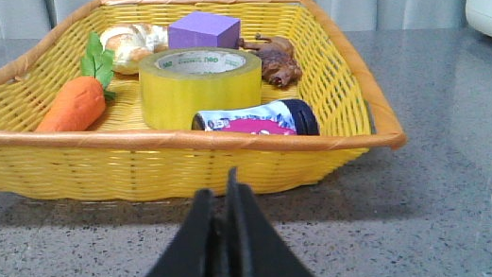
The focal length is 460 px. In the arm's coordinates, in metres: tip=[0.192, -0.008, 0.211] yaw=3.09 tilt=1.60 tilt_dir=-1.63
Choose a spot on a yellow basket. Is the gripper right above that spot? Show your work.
Yellow basket: pixel (141, 156)
Where the gripper would land: below the image
Offset right in the image ≈ -0.049 m
Offset up in the image ≈ 0.139 m
Image right, in the arm's axes = (cos(yaw), sin(yaw)) = (cos(3.09), sin(3.09)) = (-0.999, 0.052)
Image up, in the arm's axes = (-sin(yaw), cos(yaw)) = (-0.052, -0.999)
Move = offset right × image right + offset up × image up = -0.049 × (-0.999, 0.052) + 0.139 × (-0.052, -0.999) = (0.042, -0.141) m
Target = tip + move = (0.192, -0.008) + (0.042, -0.141) = (0.234, -0.149) m
Distance to move = √(0.042² + (-0.141)²) = 0.147 m
Lined up (within 0.02 m)? 0.147 ≥ 0.02, so no
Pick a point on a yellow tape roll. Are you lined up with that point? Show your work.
Yellow tape roll: pixel (183, 82)
Where the gripper would land: below the image
Offset right in the image ≈ -0.032 m
Offset up in the image ≈ 0.254 m
Image right, in the arm's axes = (cos(yaw), sin(yaw)) = (cos(3.09), sin(3.09)) = (-0.999, 0.052)
Image up, in the arm's axes = (-sin(yaw), cos(yaw)) = (-0.052, -0.999)
Move = offset right × image right + offset up × image up = -0.032 × (-0.999, 0.052) + 0.254 × (-0.052, -0.999) = (0.019, -0.255) m
Target = tip + move = (0.192, -0.008) + (0.019, -0.255) = (0.211, -0.263) m
Distance to move = √(0.019² + (-0.255)²) = 0.256 m
Lined up (within 0.02 m)? 0.256 ≥ 0.02, so no
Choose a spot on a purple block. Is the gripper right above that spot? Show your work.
Purple block: pixel (197, 28)
Where the gripper would land: below the image
Offset right in the image ≈ -0.024 m
Offset up in the image ≈ 0.384 m
Image right, in the arm's axes = (cos(yaw), sin(yaw)) = (cos(3.09), sin(3.09)) = (-0.999, 0.052)
Image up, in the arm's axes = (-sin(yaw), cos(yaw)) = (-0.052, -0.999)
Move = offset right × image right + offset up × image up = -0.024 × (-0.999, 0.052) + 0.384 × (-0.052, -0.999) = (0.004, -0.385) m
Target = tip + move = (0.192, -0.008) + (0.004, -0.385) = (0.196, -0.393) m
Distance to move = √(0.004² + (-0.385)²) = 0.385 m
Lined up (within 0.02 m)? 0.385 ≥ 0.02, so no
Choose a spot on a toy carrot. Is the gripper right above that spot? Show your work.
Toy carrot: pixel (78, 104)
Where the gripper would land: below the image
Offset right in the image ≈ -0.122 m
Offset up in the image ≈ 0.265 m
Image right, in the arm's axes = (cos(yaw), sin(yaw)) = (cos(3.09), sin(3.09)) = (-0.999, 0.052)
Image up, in the arm's axes = (-sin(yaw), cos(yaw)) = (-0.052, -0.999)
Move = offset right × image right + offset up × image up = -0.122 × (-0.999, 0.052) + 0.265 × (-0.052, -0.999) = (0.108, -0.271) m
Target = tip + move = (0.192, -0.008) + (0.108, -0.271) = (0.300, -0.279) m
Distance to move = √(0.108² + (-0.271)²) = 0.292 m
Lined up (within 0.02 m)? 0.292 ≥ 0.02, so no
